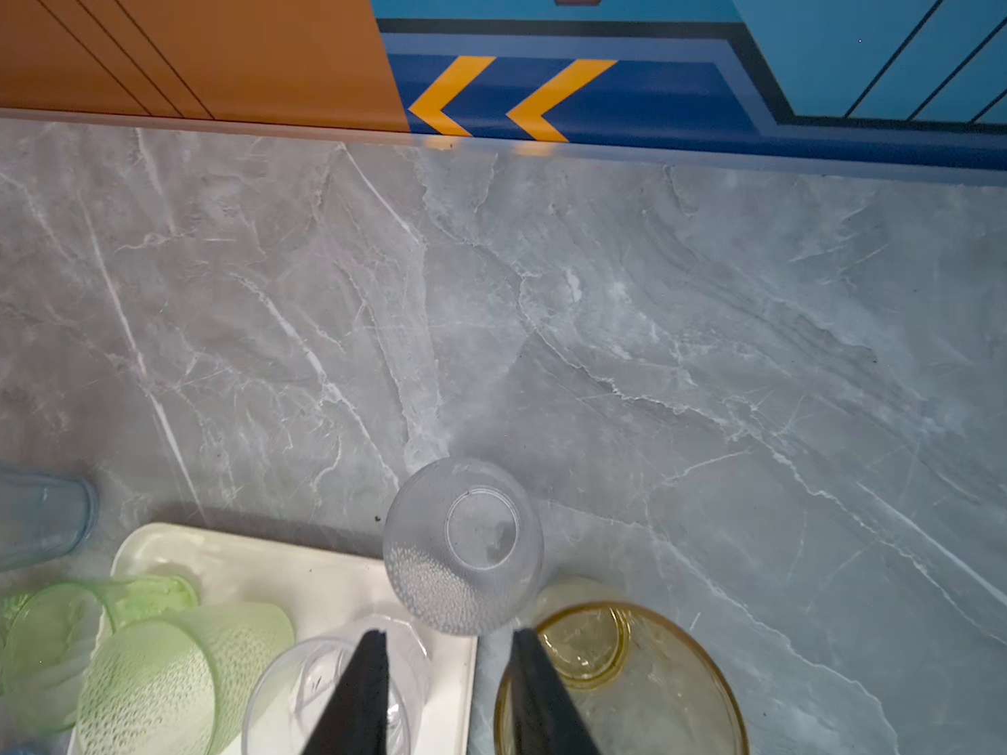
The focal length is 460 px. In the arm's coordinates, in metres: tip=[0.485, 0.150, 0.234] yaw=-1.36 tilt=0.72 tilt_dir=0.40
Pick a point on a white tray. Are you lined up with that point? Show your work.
White tray: at (330, 588)
Going straight down, the gripper lands at: (507, 553)
Offset right in the picture: about -0.122 m
Offset up in the picture: about -0.022 m
Picture right, in the arm's axes = (cos(yaw), sin(yaw)) = (cos(-1.36), sin(-1.36)) = (0.209, -0.978)
Picture up, in the arm's axes = (-sin(yaw), cos(yaw)) = (0.978, 0.209)
Move = offset right * picture right + offset up * picture up = -0.122 * (0.209, -0.978) + (-0.022) * (0.978, 0.209) = (-0.047, 0.115) m
New position = tip + move = (0.485, 0.150) + (-0.047, 0.115) = (0.438, 0.265) m
Distance to move = sqrt((-0.047)^2 + 0.115^2) = 0.124 m
Lined up (within 0.02 m)? 0.124 >= 0.02, so no
